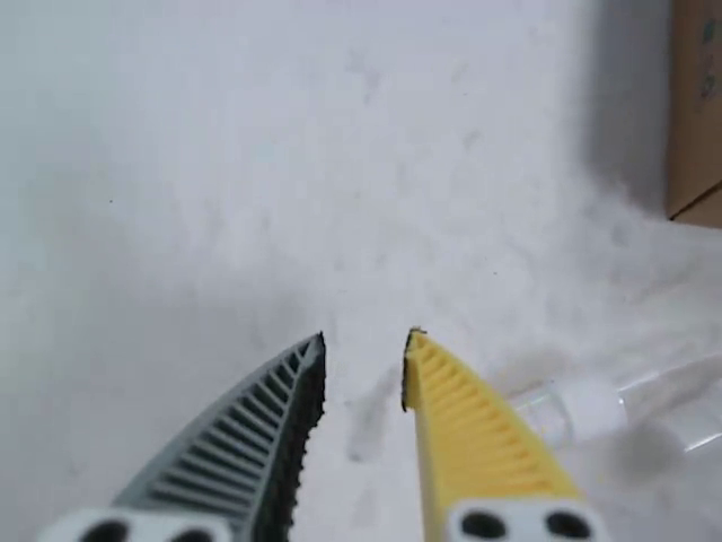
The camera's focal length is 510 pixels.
The white spray collar at column 586, row 409 is less than 0.09 m from camera, true?
Answer: no
Pixel column 371, row 369 is less than 0.082 m from camera, true?
Answer: no
Pixel column 633, row 418 is less than 0.22 m from camera, true?
Answer: yes
